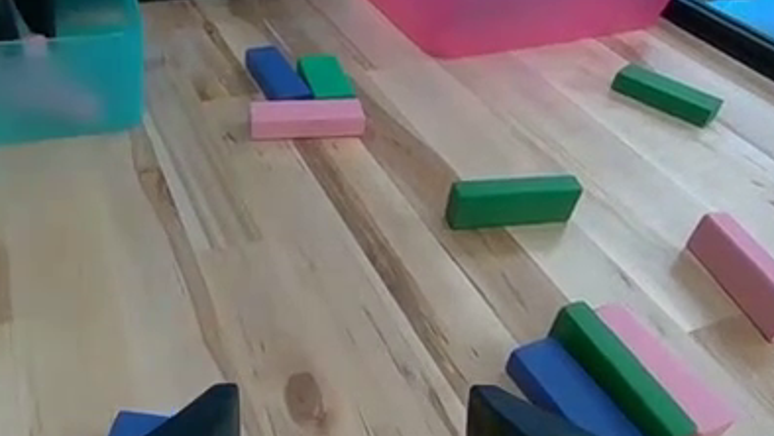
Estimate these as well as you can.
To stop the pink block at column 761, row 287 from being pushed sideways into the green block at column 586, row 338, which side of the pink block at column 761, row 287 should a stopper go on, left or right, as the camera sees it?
left
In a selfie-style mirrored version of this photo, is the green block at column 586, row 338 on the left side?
yes
